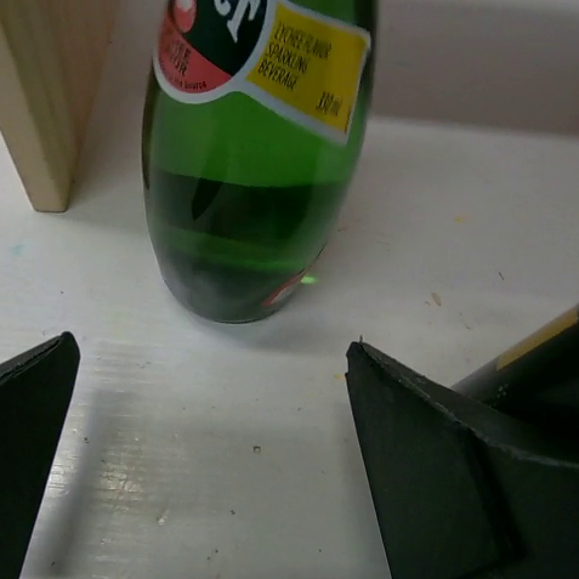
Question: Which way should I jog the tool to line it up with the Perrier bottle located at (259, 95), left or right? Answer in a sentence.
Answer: Aligning the TCP with the Perrier bottle located at (259, 95) requires a shift to the right.

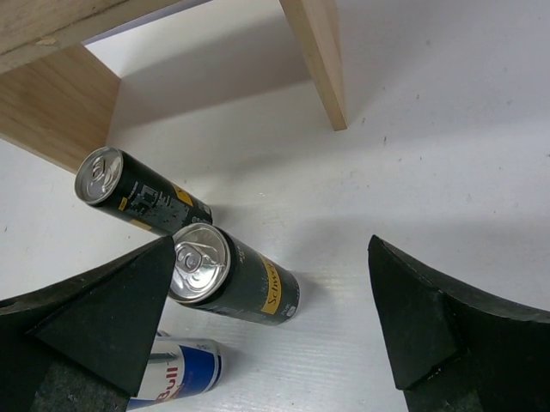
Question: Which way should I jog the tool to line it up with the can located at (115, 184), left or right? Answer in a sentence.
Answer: Aligning the TCP with the can located at (115, 184) requires a shift to the left.

